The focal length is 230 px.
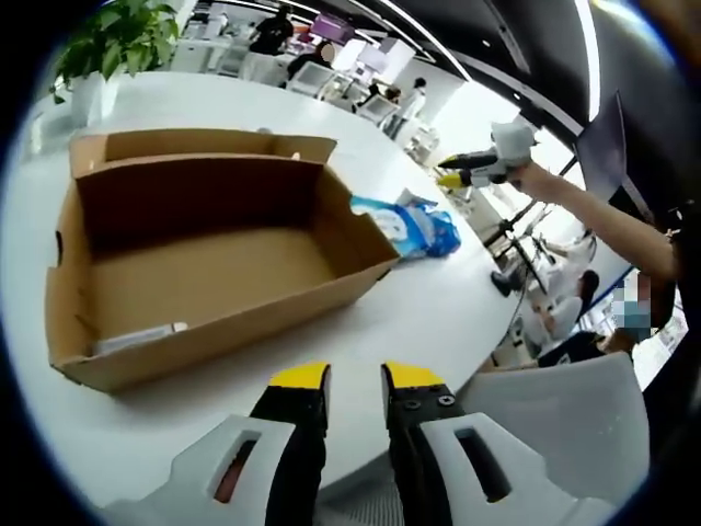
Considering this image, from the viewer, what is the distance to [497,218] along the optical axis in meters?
1.894

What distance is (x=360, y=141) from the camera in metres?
0.724

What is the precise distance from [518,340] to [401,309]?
1.833 meters

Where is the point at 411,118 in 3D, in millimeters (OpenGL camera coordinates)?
(848, 2306, -3179)

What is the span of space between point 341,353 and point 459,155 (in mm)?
414

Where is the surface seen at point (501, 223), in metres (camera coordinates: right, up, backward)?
(0.634, 0.172, -0.887)

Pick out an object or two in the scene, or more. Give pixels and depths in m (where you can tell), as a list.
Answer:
- open cardboard shoe box (208, 263): 0.197 m
- white chair (559, 427)

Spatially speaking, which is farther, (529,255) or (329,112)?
(329,112)

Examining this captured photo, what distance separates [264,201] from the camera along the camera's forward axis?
0.251 metres

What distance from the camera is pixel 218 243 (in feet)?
0.710

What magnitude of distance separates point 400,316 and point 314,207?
18.2 centimetres

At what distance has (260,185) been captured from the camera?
0.751 feet

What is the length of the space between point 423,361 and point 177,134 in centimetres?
46.3

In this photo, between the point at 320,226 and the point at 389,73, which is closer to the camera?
the point at 320,226

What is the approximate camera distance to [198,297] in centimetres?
17.2

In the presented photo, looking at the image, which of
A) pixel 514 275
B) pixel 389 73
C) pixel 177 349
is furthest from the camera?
pixel 389 73

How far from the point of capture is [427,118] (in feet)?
14.811

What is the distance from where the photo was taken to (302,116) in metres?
0.619
